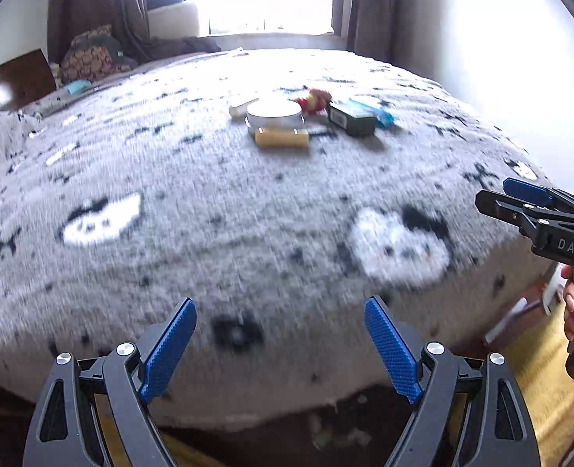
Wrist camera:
Q: is the bed at pixel [241, 225] behind point [223, 104] depth-wise
A: no
Q: Where along the depth axis is point [284, 397], counting from the camera (millimetres)?
A: It's 118mm away.
Q: the depth at point [117, 343] (millimetres)?
A: Its depth is about 113mm.
Q: the depth at point [91, 298] (millimetres)?
A: It's about 124mm away.
Q: What's the camera-distance offset of point [382, 108] beyond point [308, 402] (millimetres)?
A: Approximately 244mm.
Q: Where along the depth axis is point [448, 201], counting from the camera (millimetres)?
A: I'd estimate 189mm.
